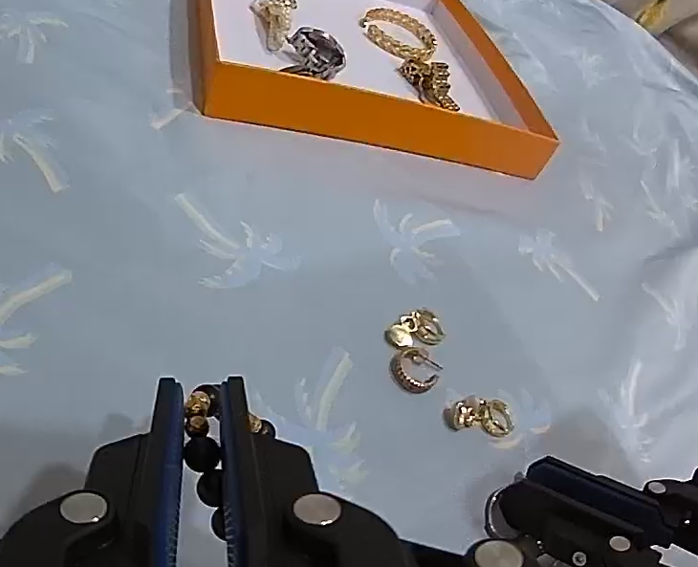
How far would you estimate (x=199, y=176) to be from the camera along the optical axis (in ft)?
0.771

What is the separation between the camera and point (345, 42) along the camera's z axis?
1.211ft

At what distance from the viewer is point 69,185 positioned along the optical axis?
204 millimetres

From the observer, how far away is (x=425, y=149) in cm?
31.0

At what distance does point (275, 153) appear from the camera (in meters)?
0.265

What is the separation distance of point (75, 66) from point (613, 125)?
0.440m

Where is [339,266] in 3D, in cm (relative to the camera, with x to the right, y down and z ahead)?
(-0.4, -0.7, 23.5)

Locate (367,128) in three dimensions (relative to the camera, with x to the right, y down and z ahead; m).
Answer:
(0.011, -0.077, 0.291)

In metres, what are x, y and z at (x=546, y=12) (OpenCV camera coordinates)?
(0.209, -0.256, 0.516)

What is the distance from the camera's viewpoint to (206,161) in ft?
0.795

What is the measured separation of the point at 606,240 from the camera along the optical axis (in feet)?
1.118

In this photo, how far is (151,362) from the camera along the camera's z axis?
174 millimetres

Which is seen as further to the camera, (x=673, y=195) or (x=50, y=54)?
(x=673, y=195)

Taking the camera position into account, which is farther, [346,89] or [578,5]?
[578,5]

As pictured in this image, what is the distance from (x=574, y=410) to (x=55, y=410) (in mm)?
202

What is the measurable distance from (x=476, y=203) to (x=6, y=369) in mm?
238

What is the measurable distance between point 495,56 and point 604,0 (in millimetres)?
405

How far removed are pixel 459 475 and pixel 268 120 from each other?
18.2 cm

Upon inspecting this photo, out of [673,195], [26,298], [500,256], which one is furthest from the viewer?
[673,195]

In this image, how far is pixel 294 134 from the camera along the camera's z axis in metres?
0.281

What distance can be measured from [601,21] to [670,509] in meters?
0.574

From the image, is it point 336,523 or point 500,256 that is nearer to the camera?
point 336,523

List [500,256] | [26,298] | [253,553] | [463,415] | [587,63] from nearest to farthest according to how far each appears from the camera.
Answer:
1. [253,553]
2. [26,298]
3. [463,415]
4. [500,256]
5. [587,63]
